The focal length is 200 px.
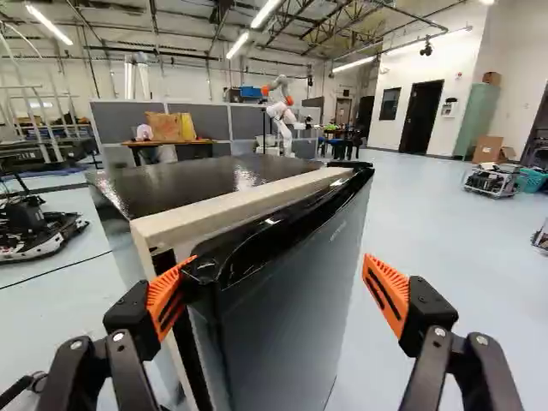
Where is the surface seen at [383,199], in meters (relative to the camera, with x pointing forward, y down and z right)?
(2.781, -0.213, 1.371)

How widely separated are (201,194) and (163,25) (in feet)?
23.354

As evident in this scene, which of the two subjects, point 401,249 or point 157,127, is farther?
point 157,127

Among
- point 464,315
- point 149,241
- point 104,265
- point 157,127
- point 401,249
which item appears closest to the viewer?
point 149,241

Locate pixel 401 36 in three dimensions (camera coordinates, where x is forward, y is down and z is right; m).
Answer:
(5.714, -5.141, 3.410)

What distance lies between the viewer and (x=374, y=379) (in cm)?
76.8

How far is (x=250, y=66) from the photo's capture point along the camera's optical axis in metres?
6.240

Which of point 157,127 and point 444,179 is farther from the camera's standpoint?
point 444,179

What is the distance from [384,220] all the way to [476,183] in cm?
198.0

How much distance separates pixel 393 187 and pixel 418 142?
13.972ft

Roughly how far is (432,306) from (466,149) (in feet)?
24.163

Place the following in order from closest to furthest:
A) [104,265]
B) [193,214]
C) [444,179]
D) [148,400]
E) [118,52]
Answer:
[148,400] → [193,214] → [104,265] → [444,179] → [118,52]

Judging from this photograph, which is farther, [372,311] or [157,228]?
[372,311]

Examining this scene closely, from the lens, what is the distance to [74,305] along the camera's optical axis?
3.479 feet

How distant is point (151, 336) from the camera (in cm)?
11.5

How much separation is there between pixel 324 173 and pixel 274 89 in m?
3.778

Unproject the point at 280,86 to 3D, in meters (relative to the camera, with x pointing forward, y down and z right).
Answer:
(3.620, -2.281, -0.039)

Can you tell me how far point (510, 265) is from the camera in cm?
144.4

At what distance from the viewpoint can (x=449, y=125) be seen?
17.769ft

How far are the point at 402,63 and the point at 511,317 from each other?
7473 millimetres

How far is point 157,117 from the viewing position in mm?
2165

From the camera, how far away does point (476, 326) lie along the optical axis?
3.269ft

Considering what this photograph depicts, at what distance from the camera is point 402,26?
545.5 cm
